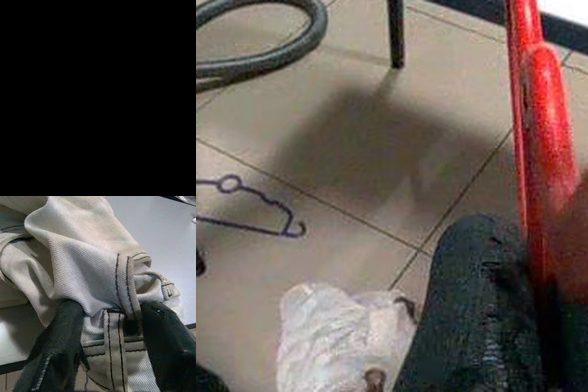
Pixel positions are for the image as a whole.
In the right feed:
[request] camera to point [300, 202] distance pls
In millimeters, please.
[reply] 1131 millimeters
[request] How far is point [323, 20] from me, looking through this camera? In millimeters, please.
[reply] 1401 millimeters
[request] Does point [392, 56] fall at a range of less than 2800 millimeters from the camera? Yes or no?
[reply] yes
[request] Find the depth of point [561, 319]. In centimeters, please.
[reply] 7.0 centimeters
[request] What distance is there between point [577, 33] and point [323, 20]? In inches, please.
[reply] 45.3 inches
